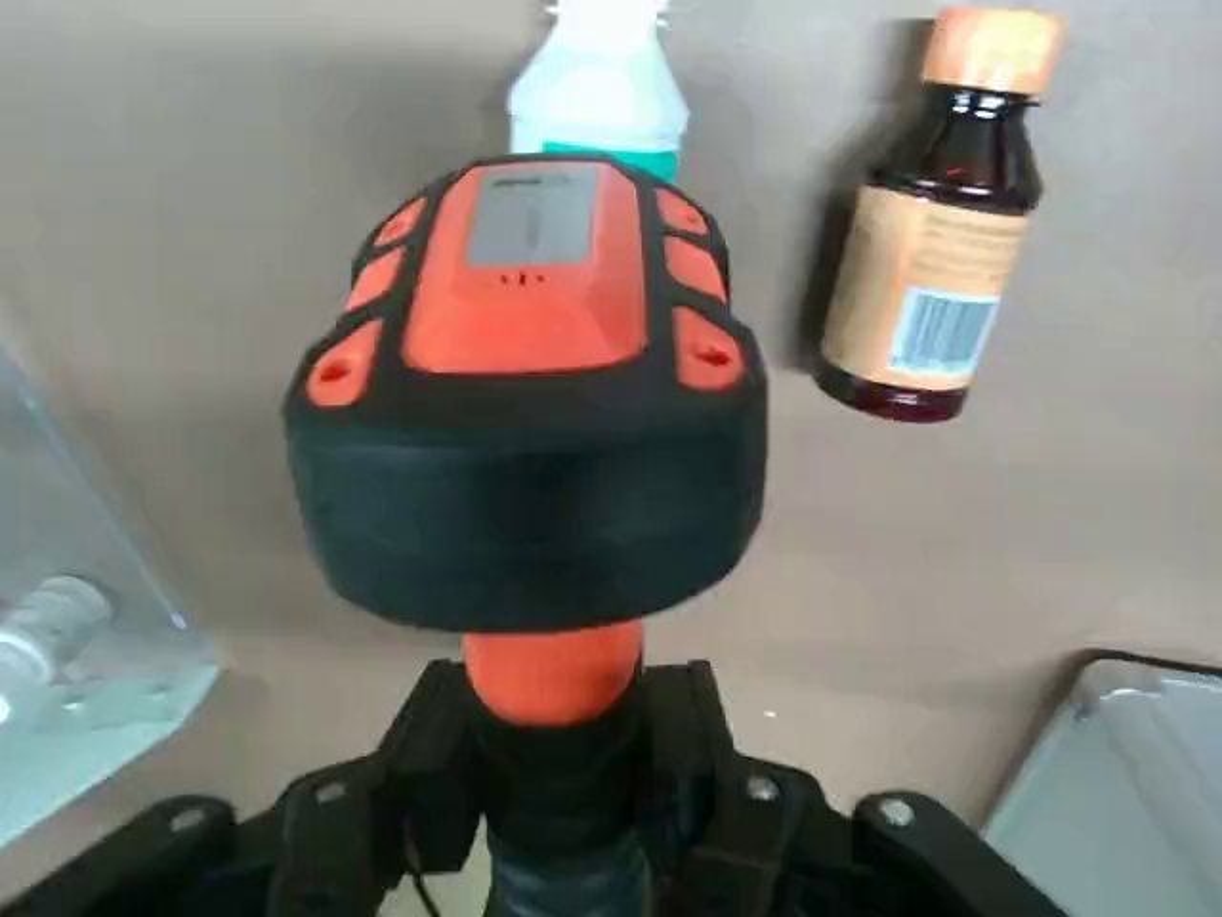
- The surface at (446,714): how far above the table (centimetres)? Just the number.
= 14.7
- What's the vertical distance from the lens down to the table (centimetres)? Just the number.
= 22.9
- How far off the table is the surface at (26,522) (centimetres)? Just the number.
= 0.0
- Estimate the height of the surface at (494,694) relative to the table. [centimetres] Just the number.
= 15.3
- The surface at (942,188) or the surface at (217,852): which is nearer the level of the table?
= surface at (942,188)
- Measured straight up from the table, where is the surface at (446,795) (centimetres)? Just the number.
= 16.1
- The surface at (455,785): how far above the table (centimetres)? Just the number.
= 15.9
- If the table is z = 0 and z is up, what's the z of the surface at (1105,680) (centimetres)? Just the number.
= 1.6
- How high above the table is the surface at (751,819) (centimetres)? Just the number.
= 16.8
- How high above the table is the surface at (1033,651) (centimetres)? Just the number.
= 0.0
